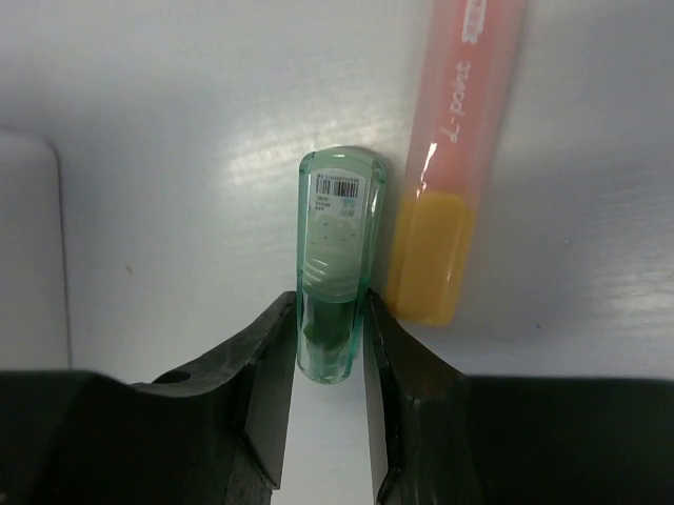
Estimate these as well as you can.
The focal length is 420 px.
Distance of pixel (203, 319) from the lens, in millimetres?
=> 168 mm
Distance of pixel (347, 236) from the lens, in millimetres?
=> 129 mm
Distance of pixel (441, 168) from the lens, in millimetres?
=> 120 mm
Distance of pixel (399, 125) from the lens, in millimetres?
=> 131 mm
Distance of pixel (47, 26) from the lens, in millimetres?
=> 147 mm
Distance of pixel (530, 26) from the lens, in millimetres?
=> 116 mm
